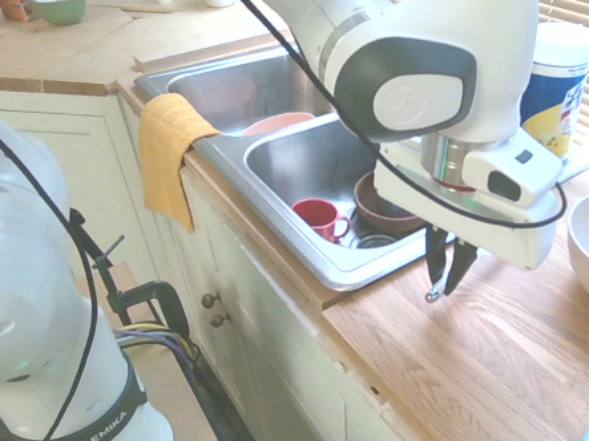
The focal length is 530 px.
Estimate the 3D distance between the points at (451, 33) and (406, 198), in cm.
21.2
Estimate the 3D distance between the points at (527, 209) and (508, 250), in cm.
5.8
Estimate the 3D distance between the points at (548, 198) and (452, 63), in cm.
16.5
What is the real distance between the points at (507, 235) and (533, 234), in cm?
3.2
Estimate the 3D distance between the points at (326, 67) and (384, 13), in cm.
5.9
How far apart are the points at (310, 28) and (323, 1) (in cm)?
2.5
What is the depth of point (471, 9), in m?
0.380
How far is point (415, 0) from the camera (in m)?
0.389
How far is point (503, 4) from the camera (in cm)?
38.0
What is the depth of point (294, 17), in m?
0.453
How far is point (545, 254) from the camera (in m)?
0.487
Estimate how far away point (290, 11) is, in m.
0.447
